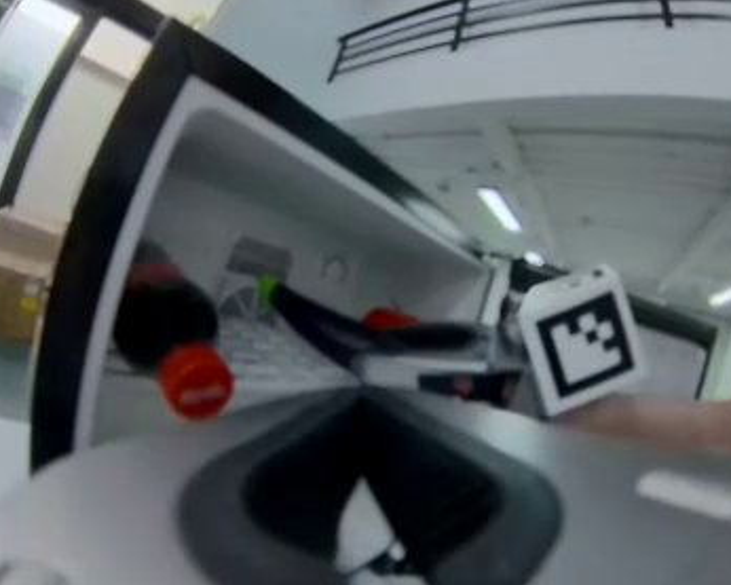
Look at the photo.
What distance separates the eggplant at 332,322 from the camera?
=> I'd say 26.1 centimeters.
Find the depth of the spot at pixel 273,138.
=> Depth: 14.8 centimeters.
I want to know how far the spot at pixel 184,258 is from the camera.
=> I'd estimate 31.6 centimeters.
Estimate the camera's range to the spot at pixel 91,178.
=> 9.6 centimeters or so.
